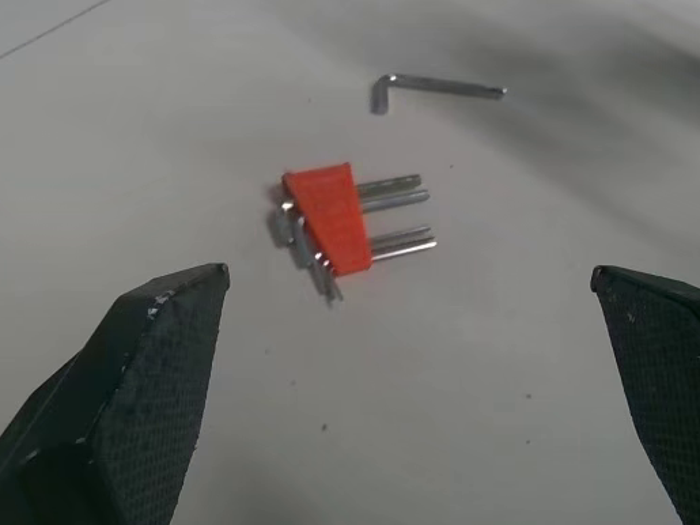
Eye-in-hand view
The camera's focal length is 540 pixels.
Does the surface at column 388, row 279 or the surface at column 71, row 370 sit farther from the camera? The surface at column 388, row 279
In three-dimensional space, how far apart are the surface at column 655, row 422 and the surface at column 369, row 113? Approximately 19.5cm
Depth reading at the surface at column 532, row 166? Approximately 24.6cm
